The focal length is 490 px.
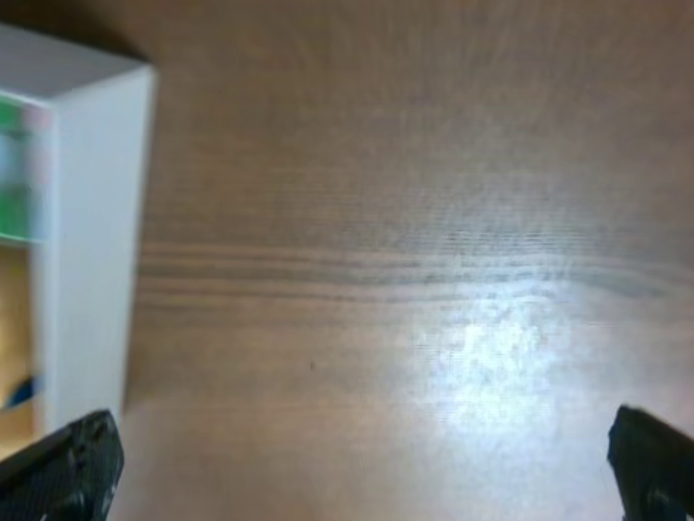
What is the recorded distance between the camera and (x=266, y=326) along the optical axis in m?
0.250

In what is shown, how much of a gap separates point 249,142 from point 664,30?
0.183m

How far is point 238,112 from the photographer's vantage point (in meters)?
0.203

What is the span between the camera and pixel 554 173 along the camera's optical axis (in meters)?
0.226

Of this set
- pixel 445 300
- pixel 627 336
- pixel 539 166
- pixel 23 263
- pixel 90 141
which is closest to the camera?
pixel 90 141

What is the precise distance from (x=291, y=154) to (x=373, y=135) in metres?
0.037

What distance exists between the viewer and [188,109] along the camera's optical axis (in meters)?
0.201

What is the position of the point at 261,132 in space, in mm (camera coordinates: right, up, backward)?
(-36, 55, -207)

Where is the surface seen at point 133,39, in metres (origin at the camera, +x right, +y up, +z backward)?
(-0.083, 0.086, -0.188)

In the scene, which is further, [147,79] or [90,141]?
[147,79]

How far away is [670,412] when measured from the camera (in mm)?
304

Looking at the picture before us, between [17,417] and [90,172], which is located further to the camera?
[17,417]

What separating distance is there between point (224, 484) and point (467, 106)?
0.258m

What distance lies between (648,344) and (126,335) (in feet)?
0.946

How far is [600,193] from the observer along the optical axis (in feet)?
0.761

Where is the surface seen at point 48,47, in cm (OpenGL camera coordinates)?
(-10.5, 7.5, -17.1)

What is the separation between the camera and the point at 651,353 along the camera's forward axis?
280mm

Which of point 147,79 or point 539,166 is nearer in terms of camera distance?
point 147,79

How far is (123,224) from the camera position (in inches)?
7.82

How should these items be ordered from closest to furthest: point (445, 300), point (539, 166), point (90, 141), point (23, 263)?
point (90, 141), point (23, 263), point (539, 166), point (445, 300)

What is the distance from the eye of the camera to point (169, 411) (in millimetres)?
270

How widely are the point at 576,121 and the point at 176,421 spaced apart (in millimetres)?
259

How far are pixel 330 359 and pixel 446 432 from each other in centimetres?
9.2
